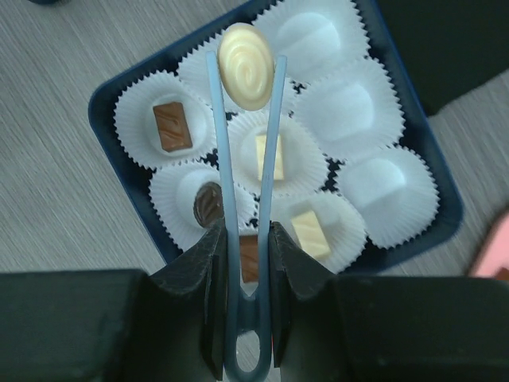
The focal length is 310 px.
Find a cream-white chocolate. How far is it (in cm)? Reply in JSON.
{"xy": [244, 55], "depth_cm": 13.3}
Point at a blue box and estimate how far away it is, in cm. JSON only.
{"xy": [375, 259], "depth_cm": 21.2}
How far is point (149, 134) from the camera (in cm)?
23.7
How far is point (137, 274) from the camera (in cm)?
3.5
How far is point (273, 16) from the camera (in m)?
0.20
